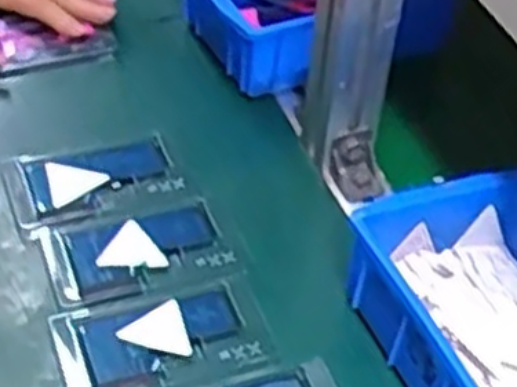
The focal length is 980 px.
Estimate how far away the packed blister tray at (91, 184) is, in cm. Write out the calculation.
Endpoints: (9, 199), (168, 155)
Real size ≈ 11.5 cm
Apparent size = √((168 − 9)² + (199 − 155)²) = 165 px
Depth = focal length × real size ÷ apparent size = 980 × 11.5 ÷ 165 = 68.3 cm
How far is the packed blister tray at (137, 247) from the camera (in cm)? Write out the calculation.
Endpoints: (47, 270), (223, 238)
Real size ≈ 11.8 cm
Apparent size = √((223 − 47)² + (270 − 238)²) = 179 px
Depth = focal length × real size ÷ apparent size = 980 × 11.8 ÷ 179 = 64.6 cm
